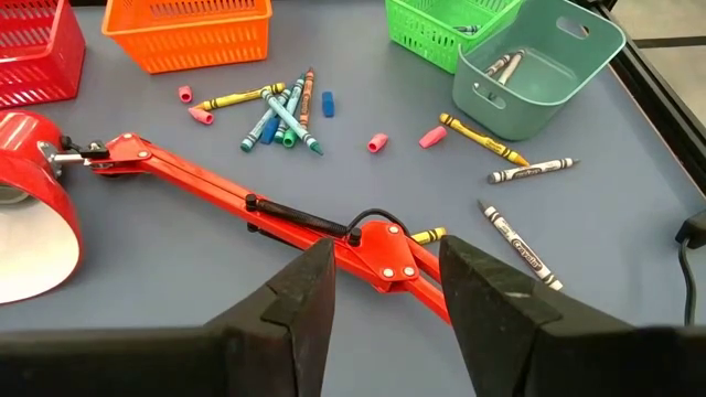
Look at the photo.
viewer distance to pixel (65,228):
0.252 m.
pixel (623,182) depth (from camera):
0.316 m.
distance camera to pixel (434,379):
0.232 m.
pixel (439,154) observed depth:
0.326 m.
camera depth of pixel (444,70):
0.387 m.
viewer distance to pixel (300,149):
0.326 m.
